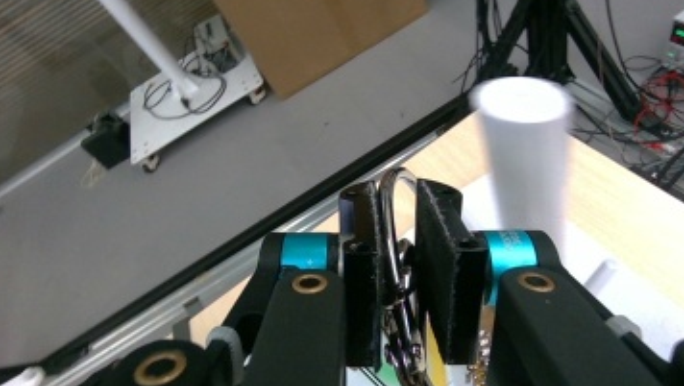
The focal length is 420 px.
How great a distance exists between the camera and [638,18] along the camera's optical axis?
1352mm

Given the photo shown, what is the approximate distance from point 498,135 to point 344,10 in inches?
66.69

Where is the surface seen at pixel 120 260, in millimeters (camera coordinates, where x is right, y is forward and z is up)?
(-841, 1597, -256)

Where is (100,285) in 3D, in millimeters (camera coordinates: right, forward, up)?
(-889, 1552, -341)

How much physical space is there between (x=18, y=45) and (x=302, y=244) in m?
2.484

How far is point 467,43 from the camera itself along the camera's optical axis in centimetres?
156.0

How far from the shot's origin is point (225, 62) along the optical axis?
1.943m

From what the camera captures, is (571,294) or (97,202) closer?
(571,294)

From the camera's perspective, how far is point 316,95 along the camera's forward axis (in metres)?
1.726

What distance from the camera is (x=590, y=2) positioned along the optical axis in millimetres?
1456

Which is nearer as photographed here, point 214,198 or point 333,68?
point 214,198

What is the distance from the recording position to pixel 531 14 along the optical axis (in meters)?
1.086

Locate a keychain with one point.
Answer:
[394, 223]

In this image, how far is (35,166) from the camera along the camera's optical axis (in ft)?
7.563

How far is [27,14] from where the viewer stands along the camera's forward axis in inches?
75.07

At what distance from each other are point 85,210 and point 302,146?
1087 mm

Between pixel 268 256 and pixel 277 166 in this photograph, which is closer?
pixel 268 256

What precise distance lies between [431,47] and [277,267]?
168.8cm
